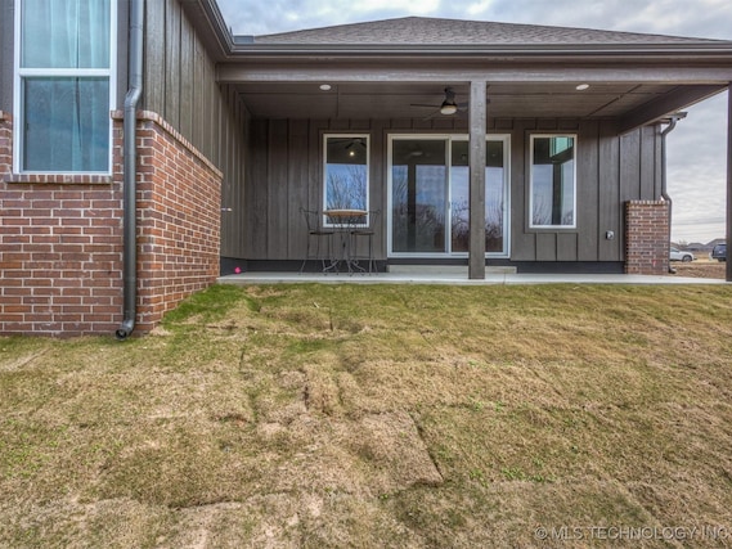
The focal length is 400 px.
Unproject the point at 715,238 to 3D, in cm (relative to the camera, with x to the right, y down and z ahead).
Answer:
(1923, -198, 2247)

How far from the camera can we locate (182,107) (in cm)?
346

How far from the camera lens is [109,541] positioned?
1.17 metres

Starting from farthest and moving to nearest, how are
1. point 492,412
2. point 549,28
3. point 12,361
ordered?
point 549,28 → point 12,361 → point 492,412

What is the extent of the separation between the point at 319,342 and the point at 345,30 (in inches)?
211

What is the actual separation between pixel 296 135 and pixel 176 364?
4.85 metres

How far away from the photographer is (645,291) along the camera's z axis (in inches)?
162

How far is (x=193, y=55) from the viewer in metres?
3.78

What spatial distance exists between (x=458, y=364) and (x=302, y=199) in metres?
4.59

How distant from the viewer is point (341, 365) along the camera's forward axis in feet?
7.91

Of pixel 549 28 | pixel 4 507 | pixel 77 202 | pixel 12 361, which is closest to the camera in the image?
pixel 4 507

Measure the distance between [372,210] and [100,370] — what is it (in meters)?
4.79

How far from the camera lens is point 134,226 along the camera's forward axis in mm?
2711

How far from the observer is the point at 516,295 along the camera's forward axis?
12.8 ft

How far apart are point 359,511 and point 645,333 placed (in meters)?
2.72

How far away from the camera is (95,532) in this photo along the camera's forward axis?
3.94ft

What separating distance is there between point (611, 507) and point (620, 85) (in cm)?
543

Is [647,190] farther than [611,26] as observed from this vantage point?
No

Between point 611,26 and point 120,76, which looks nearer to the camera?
point 120,76

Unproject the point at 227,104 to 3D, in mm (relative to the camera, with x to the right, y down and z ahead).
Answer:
(-1714, -2089, 4915)

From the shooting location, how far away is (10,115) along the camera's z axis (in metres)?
2.72

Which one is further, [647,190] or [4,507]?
[647,190]

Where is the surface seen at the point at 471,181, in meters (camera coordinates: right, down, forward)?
(1.16, -1.02, 4.44)
